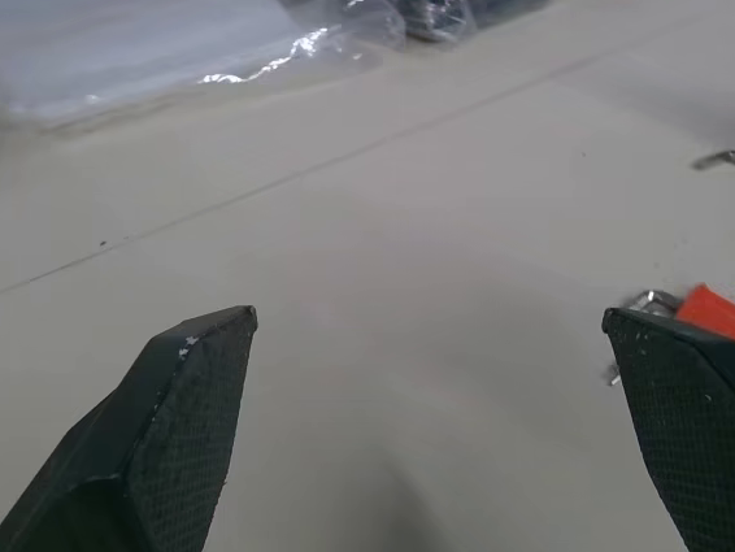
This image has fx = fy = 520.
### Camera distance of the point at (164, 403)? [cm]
6.3 centimeters

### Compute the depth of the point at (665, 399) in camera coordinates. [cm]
7.8 centimeters

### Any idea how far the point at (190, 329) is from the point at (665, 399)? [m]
0.075 meters

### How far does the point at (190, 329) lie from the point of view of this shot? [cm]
8.1 centimeters

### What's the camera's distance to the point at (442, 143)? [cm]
29.1 centimeters

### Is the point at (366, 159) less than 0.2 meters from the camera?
Nope

